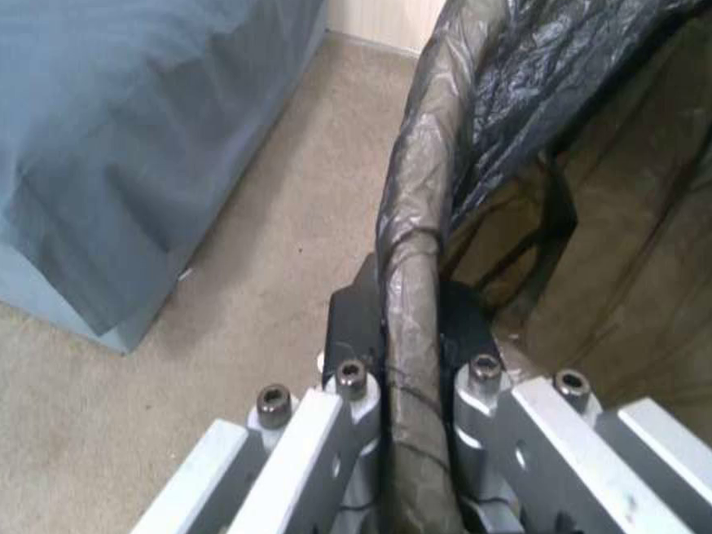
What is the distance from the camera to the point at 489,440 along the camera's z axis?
0.317 feet

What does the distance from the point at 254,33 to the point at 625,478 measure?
22.22 inches

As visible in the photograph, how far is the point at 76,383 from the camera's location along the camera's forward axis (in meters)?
0.534

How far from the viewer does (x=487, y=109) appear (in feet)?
0.491

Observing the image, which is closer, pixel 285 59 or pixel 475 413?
pixel 475 413

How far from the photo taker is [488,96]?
147mm

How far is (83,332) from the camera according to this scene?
21.49 inches

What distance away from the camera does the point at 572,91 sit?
0.501ft

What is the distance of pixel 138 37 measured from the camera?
1.282 feet

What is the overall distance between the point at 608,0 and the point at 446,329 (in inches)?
4.43

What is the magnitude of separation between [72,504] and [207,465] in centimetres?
51.0

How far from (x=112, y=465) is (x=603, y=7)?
0.571m

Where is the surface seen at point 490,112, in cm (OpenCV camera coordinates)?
(5.1, -4.3, 15.1)

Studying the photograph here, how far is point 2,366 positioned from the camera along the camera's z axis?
53.1 cm

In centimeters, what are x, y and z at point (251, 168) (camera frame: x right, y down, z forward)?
(-19.7, -13.8, 75.8)

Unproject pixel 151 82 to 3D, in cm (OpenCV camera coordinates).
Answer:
(-19.8, -13.3, 38.8)

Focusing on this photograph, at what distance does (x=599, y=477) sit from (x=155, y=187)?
1.395 ft

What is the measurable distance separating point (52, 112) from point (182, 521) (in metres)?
0.355

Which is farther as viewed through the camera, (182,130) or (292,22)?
(292,22)

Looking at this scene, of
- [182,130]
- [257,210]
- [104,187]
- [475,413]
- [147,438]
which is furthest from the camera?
[257,210]

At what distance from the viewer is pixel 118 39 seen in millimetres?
380

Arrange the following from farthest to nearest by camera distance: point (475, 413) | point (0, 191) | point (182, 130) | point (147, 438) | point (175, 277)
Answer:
point (175, 277) > point (147, 438) > point (182, 130) > point (0, 191) > point (475, 413)

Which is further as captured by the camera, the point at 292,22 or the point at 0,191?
the point at 292,22
